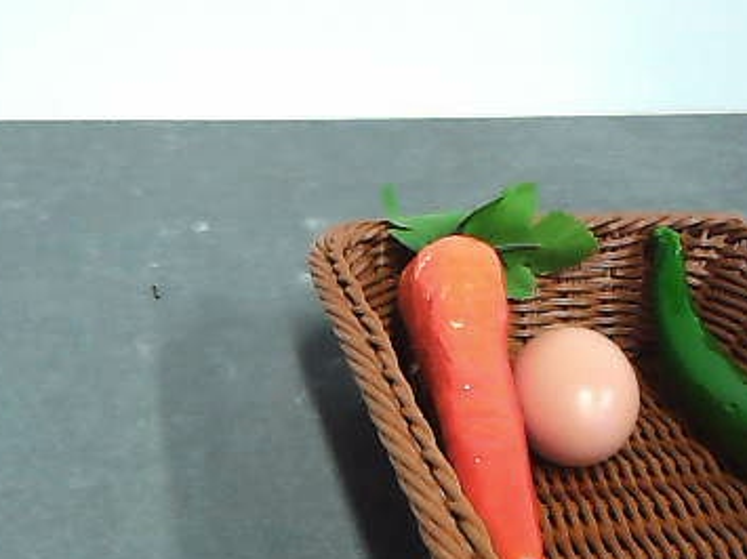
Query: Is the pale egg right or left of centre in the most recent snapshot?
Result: right
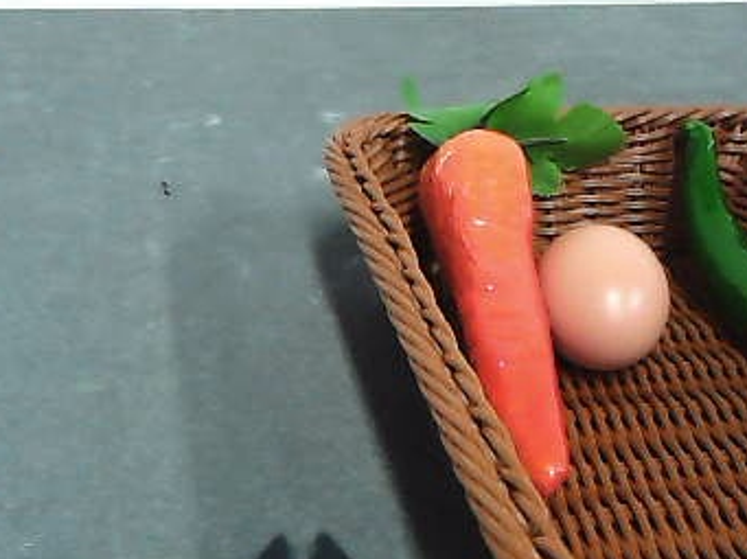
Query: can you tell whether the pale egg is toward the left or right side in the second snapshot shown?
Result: right
